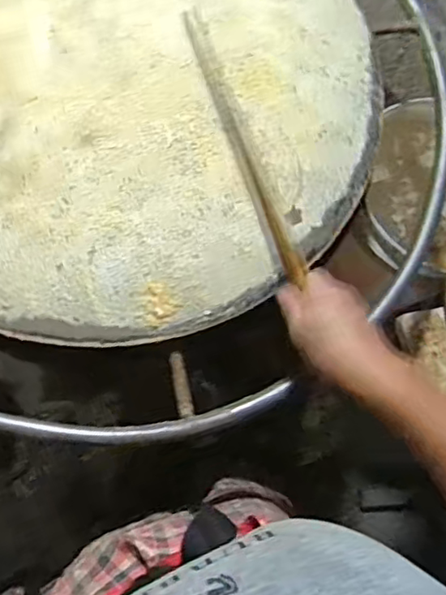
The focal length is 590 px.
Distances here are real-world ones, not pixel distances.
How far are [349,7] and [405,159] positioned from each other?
0.29m

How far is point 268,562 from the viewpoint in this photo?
0.29 meters

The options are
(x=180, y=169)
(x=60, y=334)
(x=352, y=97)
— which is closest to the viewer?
(x=60, y=334)

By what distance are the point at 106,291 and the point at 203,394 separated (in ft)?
2.04

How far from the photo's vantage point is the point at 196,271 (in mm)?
596

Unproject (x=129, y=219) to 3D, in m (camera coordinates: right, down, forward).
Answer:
(-0.099, -0.082, 0.597)

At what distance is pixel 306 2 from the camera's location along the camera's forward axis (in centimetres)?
71.7

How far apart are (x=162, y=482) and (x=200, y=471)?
89mm

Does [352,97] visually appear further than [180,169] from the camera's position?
Yes

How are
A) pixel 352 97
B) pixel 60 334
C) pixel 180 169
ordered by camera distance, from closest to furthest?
pixel 60 334
pixel 180 169
pixel 352 97

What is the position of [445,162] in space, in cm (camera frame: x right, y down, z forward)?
(25.1, -15.9, 71.9)

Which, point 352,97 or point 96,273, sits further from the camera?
point 352,97

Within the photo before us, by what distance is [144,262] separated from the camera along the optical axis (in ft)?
1.93

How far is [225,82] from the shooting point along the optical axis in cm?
65.8

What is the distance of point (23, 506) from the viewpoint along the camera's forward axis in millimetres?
1265

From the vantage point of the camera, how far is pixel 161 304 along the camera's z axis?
22.89 inches

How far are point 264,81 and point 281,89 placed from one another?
2.1 cm

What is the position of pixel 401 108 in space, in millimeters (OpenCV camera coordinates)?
(265, -292, 932)

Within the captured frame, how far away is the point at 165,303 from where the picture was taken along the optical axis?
0.58 metres

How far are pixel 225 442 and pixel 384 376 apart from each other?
33.59 inches

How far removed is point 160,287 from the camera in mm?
585

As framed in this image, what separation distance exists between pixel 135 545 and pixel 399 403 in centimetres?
23.0
